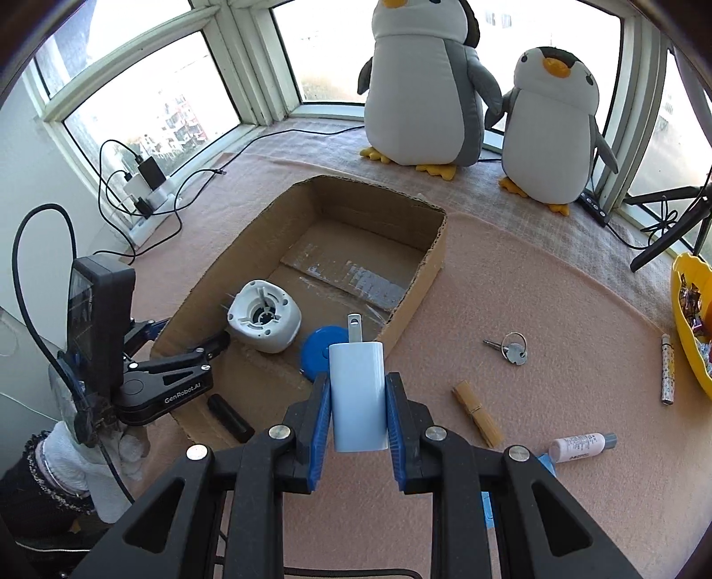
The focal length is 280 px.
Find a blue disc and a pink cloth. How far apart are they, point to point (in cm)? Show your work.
Blue disc: pixel (319, 351), depth ≈ 22.2 cm
Pink cloth: pixel (533, 289), depth ≈ 23.2 cm
Difference across the image ≈ 21.3 cm
Depth difference = 23.2 − 22.2 = 1.0 cm
Straight-line distance = √(difference across the image² + depth difference²) = √(21.3² + 1.0²) = 21.3 cm
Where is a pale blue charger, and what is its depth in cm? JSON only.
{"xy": [358, 401], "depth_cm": 10.7}
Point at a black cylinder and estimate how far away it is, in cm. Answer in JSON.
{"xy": [229, 417], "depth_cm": 20.5}
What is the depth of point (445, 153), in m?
0.31
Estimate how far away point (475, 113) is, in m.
0.26
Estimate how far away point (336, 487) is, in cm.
18.3
